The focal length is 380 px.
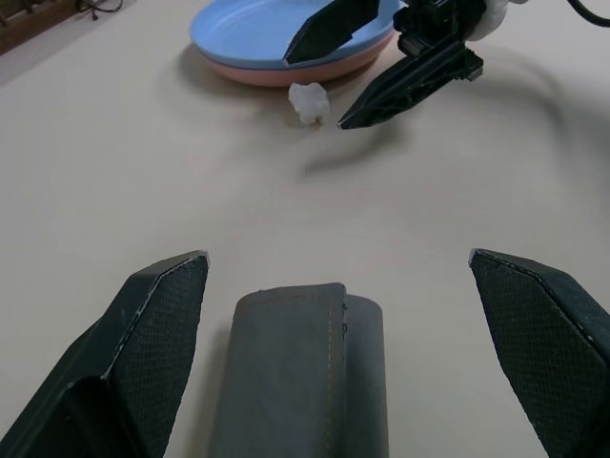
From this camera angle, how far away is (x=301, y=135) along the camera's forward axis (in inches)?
10.60

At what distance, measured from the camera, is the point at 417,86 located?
0.667 ft

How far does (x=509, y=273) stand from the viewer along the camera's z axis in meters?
0.08

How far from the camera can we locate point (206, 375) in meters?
0.17

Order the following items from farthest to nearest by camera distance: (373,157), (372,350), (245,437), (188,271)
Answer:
(373,157) > (372,350) > (245,437) > (188,271)

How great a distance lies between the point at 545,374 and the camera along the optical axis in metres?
0.07

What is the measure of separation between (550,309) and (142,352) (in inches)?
2.90

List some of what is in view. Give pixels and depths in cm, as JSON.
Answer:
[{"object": "pink plate", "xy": [285, 73], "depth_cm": 28.3}]

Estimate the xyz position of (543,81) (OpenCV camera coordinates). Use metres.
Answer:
(0.180, -0.113, 0.281)

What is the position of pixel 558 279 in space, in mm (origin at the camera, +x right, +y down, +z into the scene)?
(49, 10, 73)

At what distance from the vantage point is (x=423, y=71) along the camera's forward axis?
201 millimetres

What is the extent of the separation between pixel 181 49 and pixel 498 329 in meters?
0.40

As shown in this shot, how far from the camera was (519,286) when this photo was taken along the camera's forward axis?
0.259 feet

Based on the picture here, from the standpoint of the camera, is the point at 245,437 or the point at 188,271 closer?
the point at 188,271

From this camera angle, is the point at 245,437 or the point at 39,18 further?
the point at 39,18

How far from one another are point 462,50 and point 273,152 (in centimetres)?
13.0

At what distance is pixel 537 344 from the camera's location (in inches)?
2.88

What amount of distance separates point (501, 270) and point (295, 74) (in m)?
0.24
